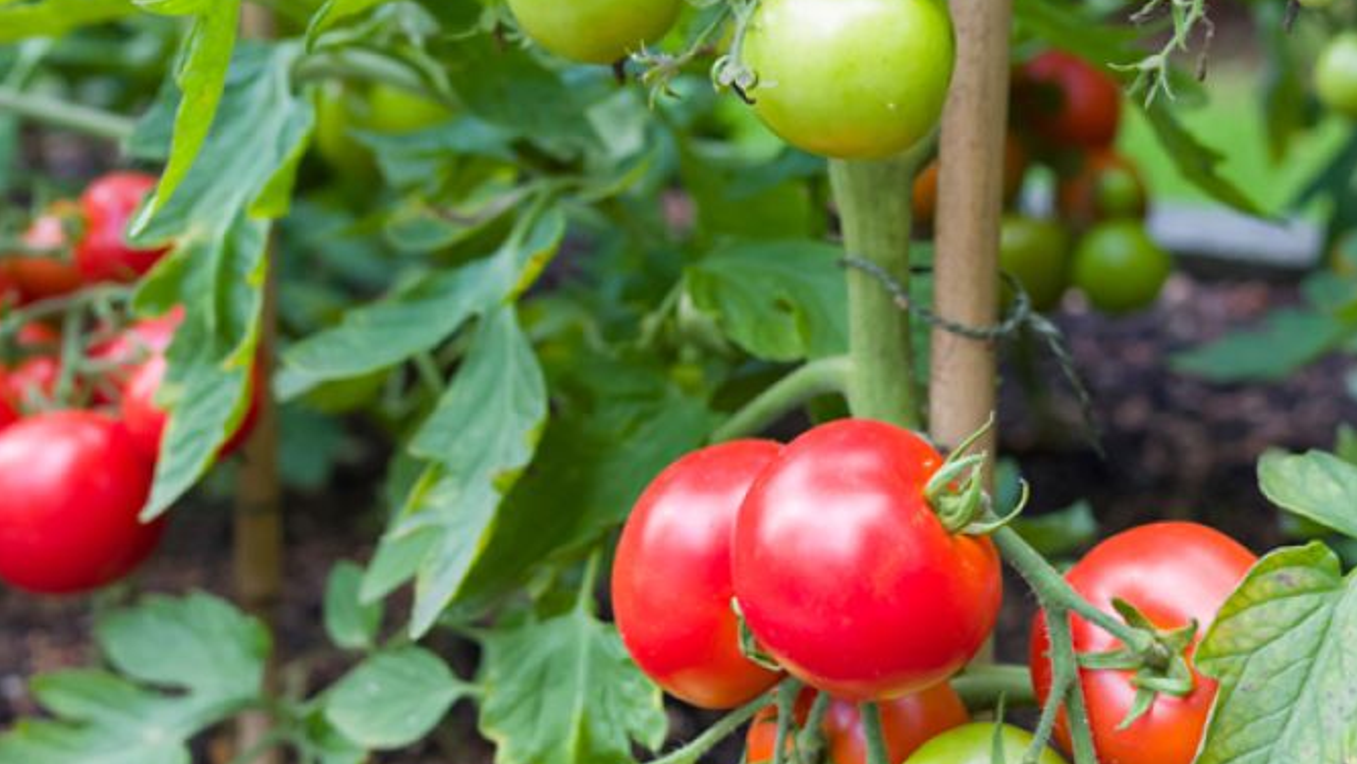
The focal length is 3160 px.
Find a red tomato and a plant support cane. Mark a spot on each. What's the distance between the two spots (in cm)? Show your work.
Red tomato: pixel (860, 565), depth ~ 75.2 cm
Plant support cane: pixel (265, 430), depth ~ 114.8 cm
Offset in the image plane ~ 21.0 cm
Depth offset = 114.8 - 75.2 = 39.6 cm
Total distance = sqrt(offset in the image plane**2 + depth offset**2) = sqrt(21.0**2 + 39.6**2) = 44.8 cm
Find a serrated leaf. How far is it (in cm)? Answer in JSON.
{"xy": [1286, 728], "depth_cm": 75.5}
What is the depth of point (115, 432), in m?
1.093
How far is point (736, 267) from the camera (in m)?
0.960
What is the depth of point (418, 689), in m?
1.025
